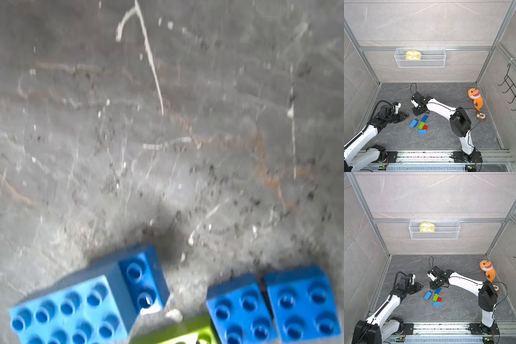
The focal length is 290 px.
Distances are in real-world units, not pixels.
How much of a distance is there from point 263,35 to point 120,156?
0.362 feet

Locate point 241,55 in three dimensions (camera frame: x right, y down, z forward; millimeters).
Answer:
(40, -64, 181)

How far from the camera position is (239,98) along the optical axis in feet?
0.597

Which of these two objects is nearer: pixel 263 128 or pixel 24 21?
pixel 263 128

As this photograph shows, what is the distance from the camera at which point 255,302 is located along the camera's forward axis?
6.33 inches

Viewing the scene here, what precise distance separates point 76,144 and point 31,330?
0.112 m

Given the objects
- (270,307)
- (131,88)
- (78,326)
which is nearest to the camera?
(78,326)

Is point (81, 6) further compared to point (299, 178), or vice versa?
point (81, 6)

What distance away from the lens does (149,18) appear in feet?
0.626

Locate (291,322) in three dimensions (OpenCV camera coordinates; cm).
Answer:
(6.4, 7.7, 15.8)

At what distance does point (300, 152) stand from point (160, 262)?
0.108 meters

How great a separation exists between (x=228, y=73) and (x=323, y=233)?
105 mm

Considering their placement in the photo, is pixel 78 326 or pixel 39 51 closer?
pixel 78 326

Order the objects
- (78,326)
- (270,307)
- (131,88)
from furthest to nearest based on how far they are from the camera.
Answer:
(131,88) → (270,307) → (78,326)

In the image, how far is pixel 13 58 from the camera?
0.688 ft

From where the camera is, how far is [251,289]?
0.165 metres

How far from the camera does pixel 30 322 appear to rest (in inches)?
5.87

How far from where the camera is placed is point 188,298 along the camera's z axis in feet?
0.627

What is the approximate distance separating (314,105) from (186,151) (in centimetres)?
7.7

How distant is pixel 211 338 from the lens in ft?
0.559

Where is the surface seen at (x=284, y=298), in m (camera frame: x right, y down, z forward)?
(0.062, 0.066, 0.161)

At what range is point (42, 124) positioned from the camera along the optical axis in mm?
207

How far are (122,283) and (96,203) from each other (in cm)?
6.5
